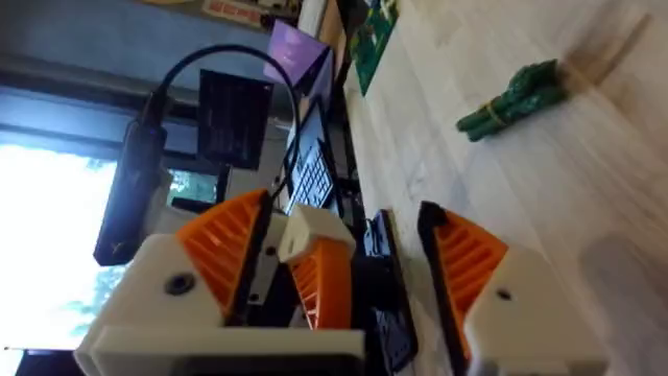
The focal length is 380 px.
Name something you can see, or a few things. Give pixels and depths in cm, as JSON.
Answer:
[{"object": "green vegetable", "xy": [517, 96], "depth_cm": 28.4}]

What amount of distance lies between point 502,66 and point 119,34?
314.5cm

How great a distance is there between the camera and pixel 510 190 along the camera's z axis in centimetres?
30.7

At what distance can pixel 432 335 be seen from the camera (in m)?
0.384

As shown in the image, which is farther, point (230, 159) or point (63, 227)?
point (63, 227)

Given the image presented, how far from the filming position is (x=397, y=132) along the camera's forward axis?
0.551m

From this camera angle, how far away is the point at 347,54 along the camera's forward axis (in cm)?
119.9

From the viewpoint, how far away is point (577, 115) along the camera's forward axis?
0.256 m

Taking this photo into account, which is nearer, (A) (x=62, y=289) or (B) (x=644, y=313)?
(B) (x=644, y=313)

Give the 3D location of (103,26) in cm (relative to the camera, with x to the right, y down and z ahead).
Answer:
(-167.9, -111.6, 272.7)

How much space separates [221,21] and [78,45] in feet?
3.409

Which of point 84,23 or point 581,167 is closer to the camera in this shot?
point 581,167

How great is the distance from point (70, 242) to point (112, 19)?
1.771m

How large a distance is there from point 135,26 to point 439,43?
2953 mm

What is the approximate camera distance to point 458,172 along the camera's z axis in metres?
0.383

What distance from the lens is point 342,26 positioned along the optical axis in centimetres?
131.9

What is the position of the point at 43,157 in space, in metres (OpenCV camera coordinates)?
(-2.412, -0.206, 3.115)

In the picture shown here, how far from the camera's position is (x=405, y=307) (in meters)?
0.433
